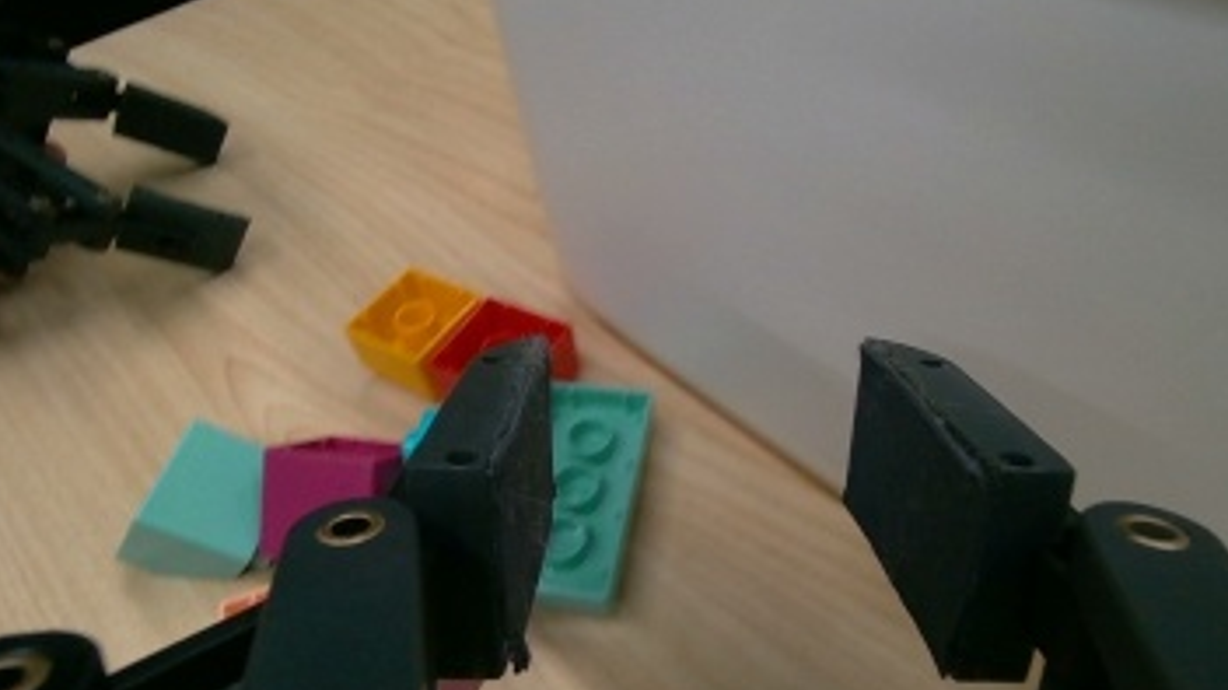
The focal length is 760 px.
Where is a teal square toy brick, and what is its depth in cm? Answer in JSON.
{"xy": [194, 530], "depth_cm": 19.1}
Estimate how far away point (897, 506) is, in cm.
8.9
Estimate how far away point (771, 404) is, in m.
0.193
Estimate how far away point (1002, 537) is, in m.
0.072
